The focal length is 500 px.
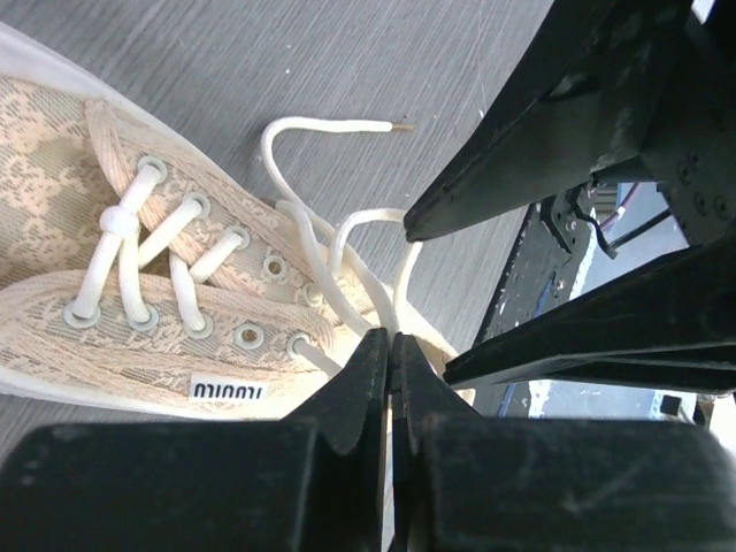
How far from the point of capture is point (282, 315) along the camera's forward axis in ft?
0.543

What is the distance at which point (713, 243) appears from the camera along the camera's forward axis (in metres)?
0.084

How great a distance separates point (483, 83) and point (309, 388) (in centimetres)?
26.9

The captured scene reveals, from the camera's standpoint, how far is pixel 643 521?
0.096 ft

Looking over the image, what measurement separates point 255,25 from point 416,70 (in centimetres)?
11.1

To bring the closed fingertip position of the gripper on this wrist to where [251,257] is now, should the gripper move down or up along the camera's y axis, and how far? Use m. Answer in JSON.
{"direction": "up", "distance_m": 0.025}

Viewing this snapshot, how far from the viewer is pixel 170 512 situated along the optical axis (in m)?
0.031

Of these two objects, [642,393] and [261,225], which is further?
[642,393]

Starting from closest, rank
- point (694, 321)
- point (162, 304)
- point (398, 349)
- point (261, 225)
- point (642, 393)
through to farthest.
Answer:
point (694, 321)
point (398, 349)
point (162, 304)
point (261, 225)
point (642, 393)

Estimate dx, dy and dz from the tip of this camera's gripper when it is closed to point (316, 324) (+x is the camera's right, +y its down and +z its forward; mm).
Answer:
(-22, -2, 21)

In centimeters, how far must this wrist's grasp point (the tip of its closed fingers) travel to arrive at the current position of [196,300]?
5.9

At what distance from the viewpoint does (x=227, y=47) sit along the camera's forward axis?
0.219 meters

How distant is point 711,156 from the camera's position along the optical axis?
11.7 centimetres

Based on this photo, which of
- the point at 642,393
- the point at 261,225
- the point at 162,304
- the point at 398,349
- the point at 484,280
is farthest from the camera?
the point at 642,393

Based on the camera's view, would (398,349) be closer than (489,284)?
Yes

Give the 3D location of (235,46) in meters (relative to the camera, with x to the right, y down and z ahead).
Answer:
(-0.058, -0.101, 0.221)

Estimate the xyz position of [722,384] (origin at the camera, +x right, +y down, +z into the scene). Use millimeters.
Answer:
(93, 28, 124)

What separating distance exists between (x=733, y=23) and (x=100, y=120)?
16.1cm

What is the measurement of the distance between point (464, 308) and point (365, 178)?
0.428 ft

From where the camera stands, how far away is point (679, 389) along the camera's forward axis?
0.129 meters

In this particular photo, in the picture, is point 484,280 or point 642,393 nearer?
point 484,280

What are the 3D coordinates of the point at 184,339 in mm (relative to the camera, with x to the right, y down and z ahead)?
(-57, 20, 158)

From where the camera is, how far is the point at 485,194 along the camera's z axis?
0.149m

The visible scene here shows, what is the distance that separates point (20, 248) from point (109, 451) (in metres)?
0.142

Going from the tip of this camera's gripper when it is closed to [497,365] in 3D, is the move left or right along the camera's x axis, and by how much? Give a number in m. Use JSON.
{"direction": "right", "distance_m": 0.028}

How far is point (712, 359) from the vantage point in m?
0.110

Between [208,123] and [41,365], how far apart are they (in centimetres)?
11.9
